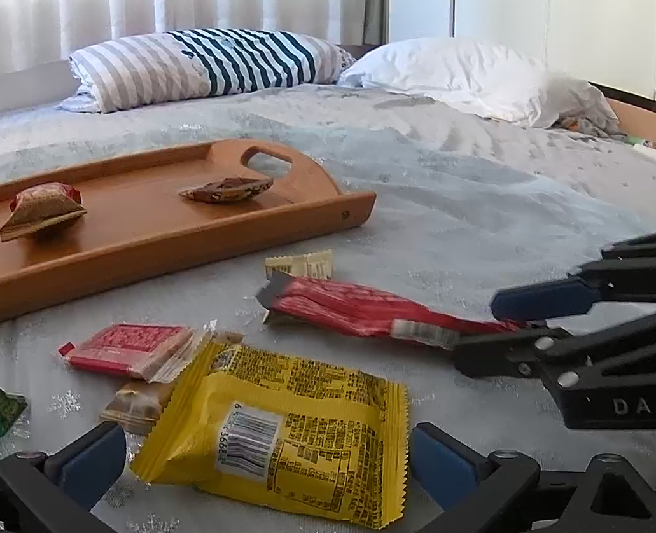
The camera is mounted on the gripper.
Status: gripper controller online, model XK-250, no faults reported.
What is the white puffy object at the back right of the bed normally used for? It is normally used to rest your head on while sleeping.
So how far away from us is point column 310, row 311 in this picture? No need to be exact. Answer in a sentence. Point column 310, row 311 lies at roughly 22 centimetres from the camera.
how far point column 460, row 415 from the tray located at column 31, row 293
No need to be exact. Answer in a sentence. The distance from point column 460, row 415 to the tray located at column 31, row 293 is 23 centimetres.
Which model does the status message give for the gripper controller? The status message gives the model as XK-250.
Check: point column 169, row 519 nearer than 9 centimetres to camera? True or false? false
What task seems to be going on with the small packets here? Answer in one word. Tidying
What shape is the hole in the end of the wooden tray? A rounded, elongated oval
